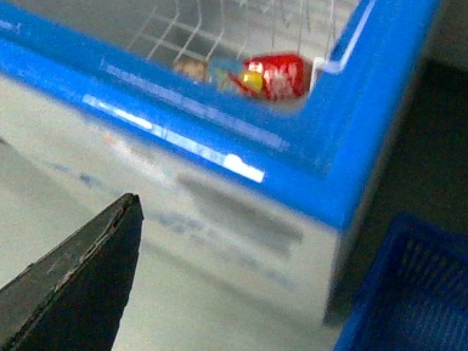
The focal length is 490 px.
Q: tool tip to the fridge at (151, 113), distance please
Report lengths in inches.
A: ~9.4 in.
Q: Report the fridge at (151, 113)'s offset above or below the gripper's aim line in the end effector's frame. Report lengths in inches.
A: Down 3.6 in.
